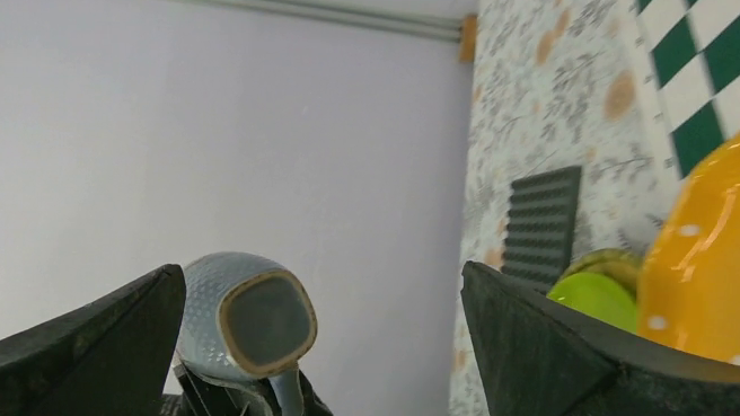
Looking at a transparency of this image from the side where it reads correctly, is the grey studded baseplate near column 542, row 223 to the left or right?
right
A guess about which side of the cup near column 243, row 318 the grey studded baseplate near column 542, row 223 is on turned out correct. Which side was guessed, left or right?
right
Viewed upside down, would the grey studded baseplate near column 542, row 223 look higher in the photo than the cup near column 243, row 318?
no
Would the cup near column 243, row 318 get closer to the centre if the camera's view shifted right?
no
